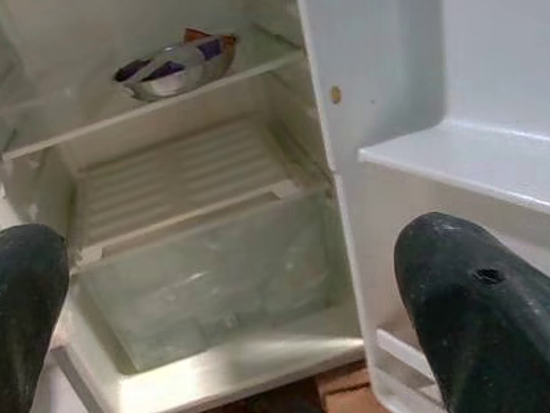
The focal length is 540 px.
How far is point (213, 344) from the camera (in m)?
0.83
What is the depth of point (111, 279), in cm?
74.4
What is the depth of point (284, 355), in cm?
78.7
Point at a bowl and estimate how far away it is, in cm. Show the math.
Pixel: (172, 62)
Edge pixels: (124, 86), (234, 50)
Span in pixels = √((234 - 124)² + (86 - 50)²) = 116 px
Real span ≈ 13.5 cm
Depth = focal length × real span / span in pixels = 540 × 13.5 / 116 = 62.8 cm
